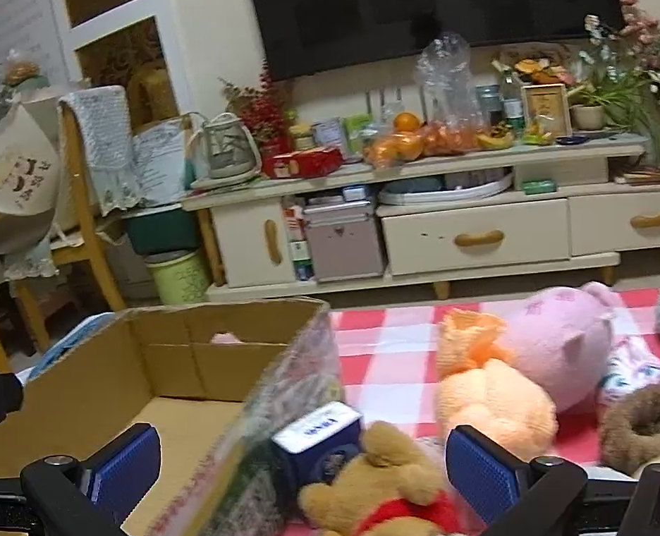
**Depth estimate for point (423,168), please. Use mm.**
1479 millimetres.

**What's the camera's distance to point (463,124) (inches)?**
57.7 inches.

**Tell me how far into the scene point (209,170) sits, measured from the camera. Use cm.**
172.9 centimetres.

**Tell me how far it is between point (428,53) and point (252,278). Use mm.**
882 millimetres.

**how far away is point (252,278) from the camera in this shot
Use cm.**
169.1 centimetres.

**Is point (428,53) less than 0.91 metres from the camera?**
No.

